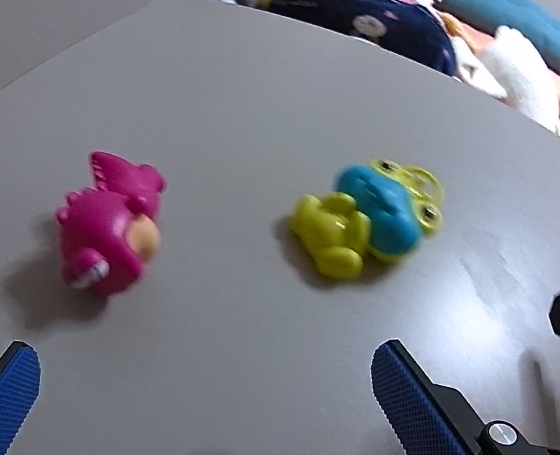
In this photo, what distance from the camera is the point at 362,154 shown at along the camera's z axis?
25.8cm

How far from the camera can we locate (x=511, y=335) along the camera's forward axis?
0.19m

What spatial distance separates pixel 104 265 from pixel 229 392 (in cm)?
6.6

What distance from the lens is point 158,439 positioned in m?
0.13

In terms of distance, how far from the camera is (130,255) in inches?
5.60

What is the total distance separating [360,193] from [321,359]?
7.9cm

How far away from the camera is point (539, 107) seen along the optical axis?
2.819 feet

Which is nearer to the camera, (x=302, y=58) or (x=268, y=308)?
(x=268, y=308)

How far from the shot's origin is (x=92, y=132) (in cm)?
22.7

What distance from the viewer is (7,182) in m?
0.19

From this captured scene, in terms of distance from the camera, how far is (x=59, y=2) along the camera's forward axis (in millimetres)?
263

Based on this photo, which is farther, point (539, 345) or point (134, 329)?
point (539, 345)

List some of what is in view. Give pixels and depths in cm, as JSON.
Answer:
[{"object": "grey table", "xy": [273, 117], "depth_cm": 26.8}, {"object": "yellow-and-blue frog toy", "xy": [370, 223], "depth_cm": 18.7}, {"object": "pink toy", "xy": [109, 230], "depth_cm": 13.9}]

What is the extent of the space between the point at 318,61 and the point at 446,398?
31.3cm

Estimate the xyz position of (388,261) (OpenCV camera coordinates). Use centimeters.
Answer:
(5.2, 1.6, 19.3)

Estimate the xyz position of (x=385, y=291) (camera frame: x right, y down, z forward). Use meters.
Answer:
(0.051, 0.030, 0.190)

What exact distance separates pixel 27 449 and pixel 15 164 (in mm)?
161

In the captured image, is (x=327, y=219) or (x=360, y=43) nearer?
(x=327, y=219)
